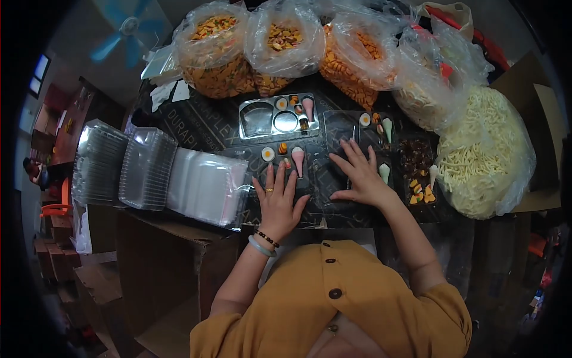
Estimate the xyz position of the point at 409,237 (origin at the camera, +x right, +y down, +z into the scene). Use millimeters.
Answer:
(236, 121, 313)

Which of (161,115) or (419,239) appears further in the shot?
(161,115)

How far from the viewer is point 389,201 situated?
1.092 feet

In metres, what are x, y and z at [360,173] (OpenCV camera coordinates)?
(0.134, -0.010, 0.361)

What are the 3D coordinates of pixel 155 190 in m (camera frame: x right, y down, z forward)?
(-0.356, 0.031, 0.366)

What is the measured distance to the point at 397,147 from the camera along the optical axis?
430 mm

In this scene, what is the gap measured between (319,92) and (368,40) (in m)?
0.25

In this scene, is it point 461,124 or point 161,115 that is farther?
point 161,115

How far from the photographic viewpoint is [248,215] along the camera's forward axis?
41.3 centimetres

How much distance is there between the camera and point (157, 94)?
473 mm

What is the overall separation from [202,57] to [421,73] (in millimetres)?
489

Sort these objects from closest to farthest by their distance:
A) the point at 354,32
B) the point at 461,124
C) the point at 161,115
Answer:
the point at 354,32 < the point at 461,124 < the point at 161,115

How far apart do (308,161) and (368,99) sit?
0.24 metres

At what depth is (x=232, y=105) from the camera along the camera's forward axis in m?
0.46

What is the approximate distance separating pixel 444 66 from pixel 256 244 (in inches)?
26.06

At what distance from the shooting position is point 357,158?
38.0cm

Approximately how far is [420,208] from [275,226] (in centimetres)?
38.5

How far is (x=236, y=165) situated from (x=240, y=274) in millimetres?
254

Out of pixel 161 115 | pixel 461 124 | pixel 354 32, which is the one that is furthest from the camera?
pixel 161 115

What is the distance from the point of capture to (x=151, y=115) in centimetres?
44.1

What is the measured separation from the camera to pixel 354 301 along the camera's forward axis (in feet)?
0.68

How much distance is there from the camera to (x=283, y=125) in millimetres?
433
